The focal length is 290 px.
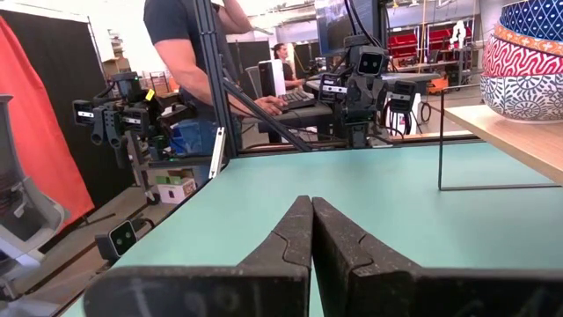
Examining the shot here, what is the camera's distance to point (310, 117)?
3.881 ft

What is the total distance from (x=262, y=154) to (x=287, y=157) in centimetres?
9.2

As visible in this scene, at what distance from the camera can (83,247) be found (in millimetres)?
2318

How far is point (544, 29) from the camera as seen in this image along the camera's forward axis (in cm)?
27.8

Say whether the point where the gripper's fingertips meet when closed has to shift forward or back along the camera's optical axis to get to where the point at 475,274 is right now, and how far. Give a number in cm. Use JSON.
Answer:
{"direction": "back", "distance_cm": 7.5}

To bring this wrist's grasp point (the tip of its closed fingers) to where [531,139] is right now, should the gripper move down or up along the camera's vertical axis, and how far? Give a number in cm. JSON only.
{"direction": "up", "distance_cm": 3.9}

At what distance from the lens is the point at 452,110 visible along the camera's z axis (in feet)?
1.45

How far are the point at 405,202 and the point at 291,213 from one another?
449 millimetres

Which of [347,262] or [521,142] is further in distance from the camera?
[521,142]

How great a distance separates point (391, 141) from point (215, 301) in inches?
30.95

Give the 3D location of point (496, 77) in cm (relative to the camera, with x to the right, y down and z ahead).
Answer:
(24.6, -9.6, 32.6)

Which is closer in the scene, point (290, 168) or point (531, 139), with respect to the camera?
point (531, 139)

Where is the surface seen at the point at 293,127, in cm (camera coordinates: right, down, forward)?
(4.1, -13.8, 119.6)

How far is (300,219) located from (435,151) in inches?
28.02

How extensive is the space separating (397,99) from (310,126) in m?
0.63

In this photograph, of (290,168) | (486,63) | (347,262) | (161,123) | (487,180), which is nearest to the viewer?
(347,262)

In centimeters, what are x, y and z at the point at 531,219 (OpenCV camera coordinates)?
(34.5, 8.3, 39.2)

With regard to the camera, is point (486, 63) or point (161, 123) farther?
point (161, 123)

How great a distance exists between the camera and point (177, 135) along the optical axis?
0.91 meters

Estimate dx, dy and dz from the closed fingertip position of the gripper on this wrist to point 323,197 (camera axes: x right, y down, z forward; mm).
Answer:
(65, 53, 432)

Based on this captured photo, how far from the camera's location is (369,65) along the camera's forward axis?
1.850 feet

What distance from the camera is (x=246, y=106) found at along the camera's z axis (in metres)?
0.77

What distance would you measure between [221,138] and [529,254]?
661 millimetres

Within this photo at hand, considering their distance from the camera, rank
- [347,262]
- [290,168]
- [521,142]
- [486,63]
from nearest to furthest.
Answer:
[347,262]
[521,142]
[486,63]
[290,168]

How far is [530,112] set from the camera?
12.44 inches

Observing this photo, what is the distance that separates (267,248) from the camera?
0.217ft

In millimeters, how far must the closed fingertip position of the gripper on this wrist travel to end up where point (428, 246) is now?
326
